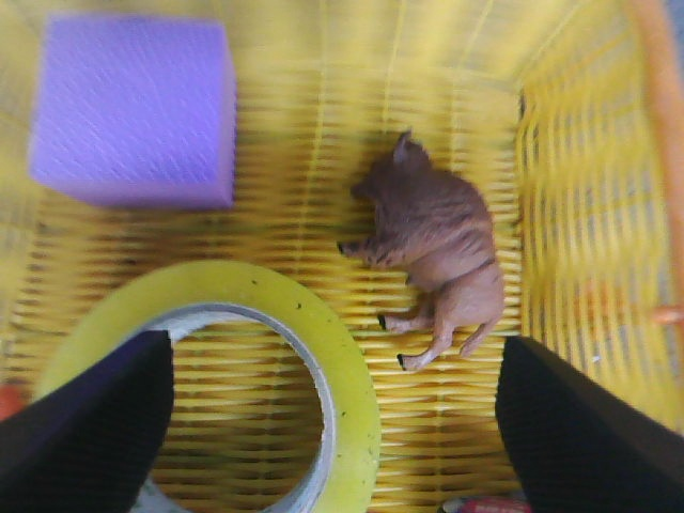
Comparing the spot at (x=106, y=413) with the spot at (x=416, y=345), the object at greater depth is the spot at (x=416, y=345).
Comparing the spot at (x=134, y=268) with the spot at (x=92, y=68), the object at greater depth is the spot at (x=134, y=268).
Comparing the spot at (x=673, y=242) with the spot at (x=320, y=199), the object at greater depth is the spot at (x=320, y=199).
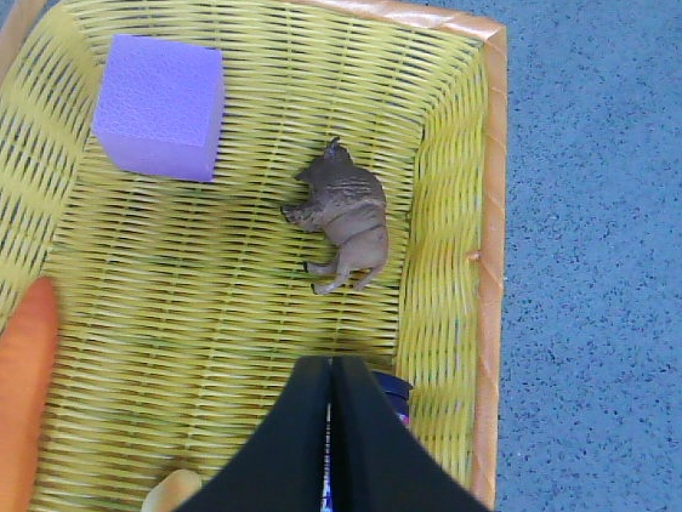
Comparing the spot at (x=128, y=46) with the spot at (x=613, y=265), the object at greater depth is the spot at (x=613, y=265).
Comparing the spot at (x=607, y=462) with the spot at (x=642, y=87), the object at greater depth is the spot at (x=642, y=87).
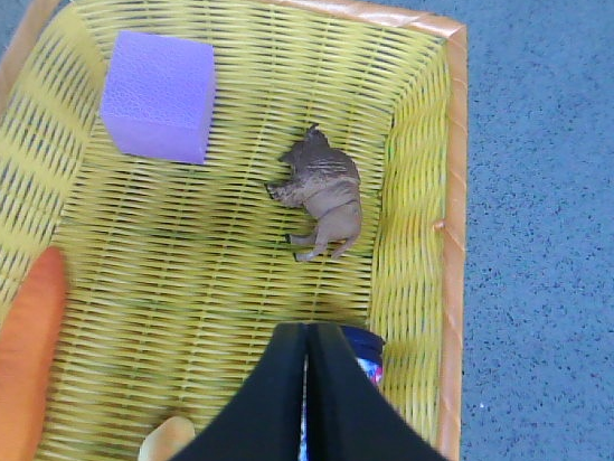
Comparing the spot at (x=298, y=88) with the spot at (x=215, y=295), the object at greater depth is the spot at (x=298, y=88).
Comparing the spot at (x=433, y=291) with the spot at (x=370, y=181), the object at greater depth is the spot at (x=370, y=181).
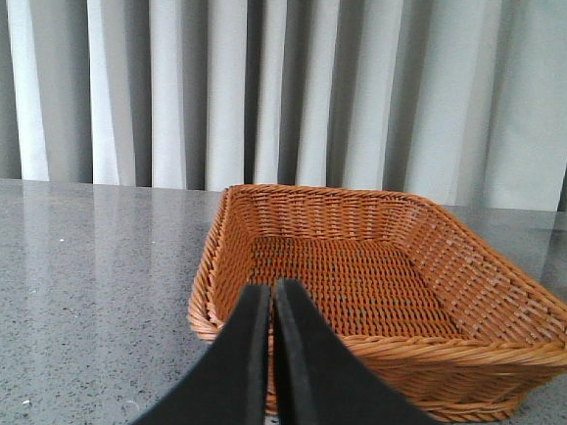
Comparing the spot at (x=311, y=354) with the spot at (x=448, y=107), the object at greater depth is the spot at (x=448, y=107).
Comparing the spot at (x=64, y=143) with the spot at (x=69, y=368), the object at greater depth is the spot at (x=64, y=143).
